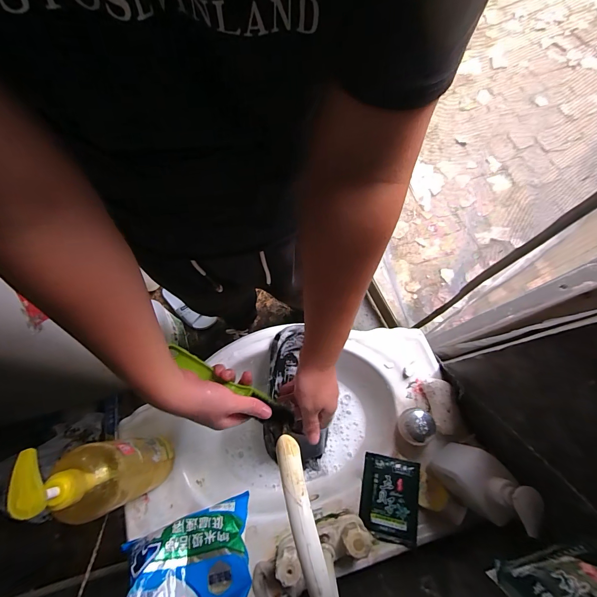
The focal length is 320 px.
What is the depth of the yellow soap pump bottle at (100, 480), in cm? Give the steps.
Opposite edges: (7, 490), (169, 474)
True size: about 21.1 cm
Size in the image = sqrt((169 - 7)^2 + (490 - 474)^2) = 163 px
Distance = focal length * true size / size in the image = 320 * 21.1 / 163 = 41.4 cm
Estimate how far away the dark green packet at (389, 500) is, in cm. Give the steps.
Opposite edges: (392, 457), (386, 542)
True size: about 14.1 cm
Size in the image = sqrt((392 - 386)^2 + (542 - 457)^2) = 85 px
Distance = focal length * true size / size in the image = 320 * 14.1 / 85 = 53.1 cm
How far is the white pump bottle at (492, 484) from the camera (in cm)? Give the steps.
Opposite edges: (435, 452), (539, 534)
True size: about 18.6 cm
Size in the image = sqrt((539 - 435)^2 + (534 - 452)^2) = 132 px
Distance = focal length * true size / size in the image = 320 * 18.6 / 132 = 45.1 cm
